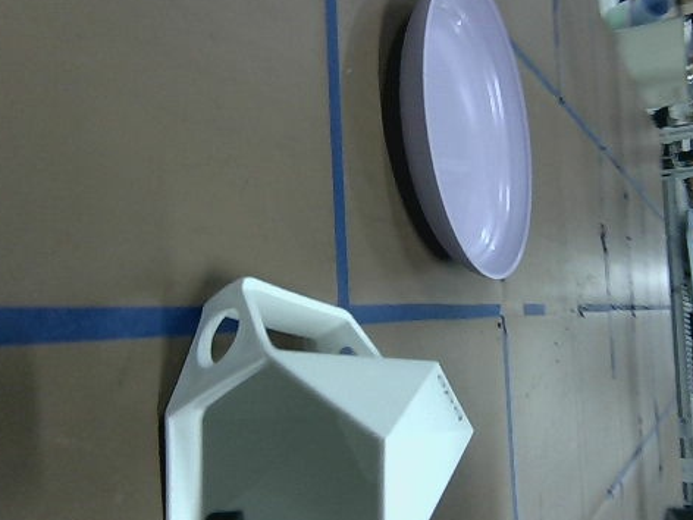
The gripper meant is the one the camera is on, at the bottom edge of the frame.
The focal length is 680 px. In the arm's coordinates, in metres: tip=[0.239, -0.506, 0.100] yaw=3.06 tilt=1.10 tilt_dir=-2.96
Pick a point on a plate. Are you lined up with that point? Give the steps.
Plate: at (464, 118)
Spot straight below the gripper: (147, 486)
Offset right in the image ≈ 0.264 m
Offset up in the image ≈ 0.203 m
Image right, in the arm's axes = (cos(yaw), sin(yaw)) = (cos(3.06), sin(3.06)) = (-0.997, 0.082)
Image up, in the arm's axes = (-sin(yaw), cos(yaw)) = (-0.082, -0.997)
Move = offset right · image right + offset up · image up = 0.264 · (-0.997, 0.082) + 0.203 · (-0.082, -0.997) = (-0.280, -0.181) m
Goal = tip + move = (0.239, -0.506) + (-0.280, -0.181) = (-0.041, -0.687) m
Distance to move = √((-0.280)² + (-0.181)²) = 0.333 m
Lined up (within 0.02 m)? 0.333 ≥ 0.02, so no
